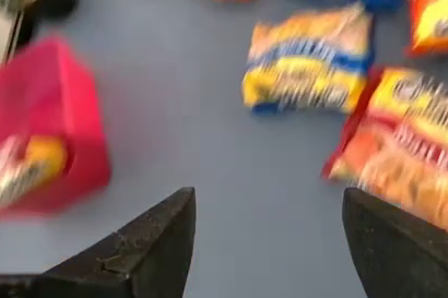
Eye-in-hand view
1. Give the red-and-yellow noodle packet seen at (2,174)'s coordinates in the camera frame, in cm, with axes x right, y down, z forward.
(-21.0, 3.0, 31.3)
